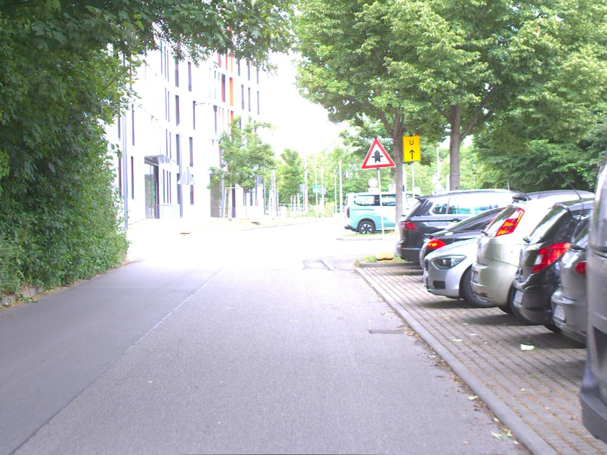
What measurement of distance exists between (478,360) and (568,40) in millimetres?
17911

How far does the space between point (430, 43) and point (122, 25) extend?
1315 centimetres

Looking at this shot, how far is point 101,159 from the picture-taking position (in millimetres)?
22830

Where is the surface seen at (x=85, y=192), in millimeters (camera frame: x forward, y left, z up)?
(22658, 3820, 611)

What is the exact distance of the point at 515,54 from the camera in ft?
96.2

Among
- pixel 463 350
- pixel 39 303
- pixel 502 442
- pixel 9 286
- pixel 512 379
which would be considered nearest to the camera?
pixel 502 442

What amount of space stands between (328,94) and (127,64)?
2852 centimetres

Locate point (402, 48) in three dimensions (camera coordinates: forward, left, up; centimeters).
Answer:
(3200, -244, 438)

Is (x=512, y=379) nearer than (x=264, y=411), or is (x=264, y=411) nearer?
(x=264, y=411)

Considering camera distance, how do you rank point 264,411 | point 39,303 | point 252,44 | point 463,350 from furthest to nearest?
point 252,44, point 39,303, point 463,350, point 264,411

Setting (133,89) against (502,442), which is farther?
(133,89)

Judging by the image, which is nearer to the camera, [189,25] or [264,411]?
[264,411]

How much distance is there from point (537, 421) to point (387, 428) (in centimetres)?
102

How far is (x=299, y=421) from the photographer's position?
9101 mm

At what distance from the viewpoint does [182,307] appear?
18.6 metres

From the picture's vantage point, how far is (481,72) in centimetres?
2905

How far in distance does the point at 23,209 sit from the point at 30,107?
8.49ft

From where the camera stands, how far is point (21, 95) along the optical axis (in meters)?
16.5

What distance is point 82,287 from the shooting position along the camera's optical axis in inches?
891

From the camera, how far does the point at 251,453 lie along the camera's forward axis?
26.1 ft

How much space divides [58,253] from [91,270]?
162cm

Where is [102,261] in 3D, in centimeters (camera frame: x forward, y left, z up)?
(2481, 385, -65)

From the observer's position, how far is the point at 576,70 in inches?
1147
